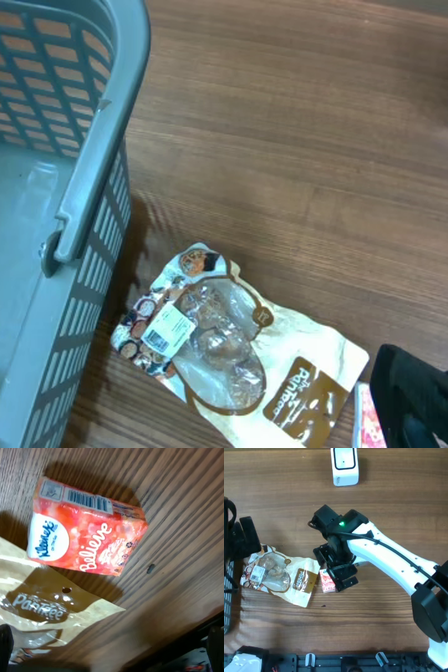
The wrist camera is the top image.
> To get my fingers lined up with the bag @ (239, 361), which way and how far do I move sideways? Measure in meters. A rough figure will do. Tell me briefly.
Around 0.07 meters to the right.
> find the forward offset of the bag @ (239, 361) from the fingertips along the approach axis
Measure in meters. A rough figure will do. Tell me briefly.
0.23 meters forward.
